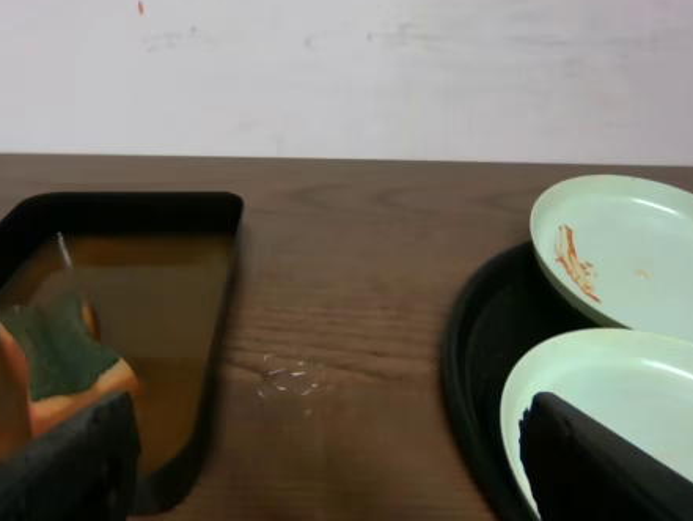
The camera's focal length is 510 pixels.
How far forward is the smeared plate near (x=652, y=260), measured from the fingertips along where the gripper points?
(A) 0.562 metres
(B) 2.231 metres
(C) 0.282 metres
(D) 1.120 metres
(C) 0.282 metres
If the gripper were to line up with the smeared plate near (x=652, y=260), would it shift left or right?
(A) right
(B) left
(A) right
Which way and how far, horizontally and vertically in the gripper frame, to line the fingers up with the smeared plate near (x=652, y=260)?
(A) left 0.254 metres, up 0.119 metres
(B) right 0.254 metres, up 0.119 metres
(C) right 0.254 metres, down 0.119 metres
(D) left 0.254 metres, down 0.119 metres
(C) right 0.254 metres, down 0.119 metres
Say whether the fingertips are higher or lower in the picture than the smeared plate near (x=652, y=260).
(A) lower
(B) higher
(A) lower
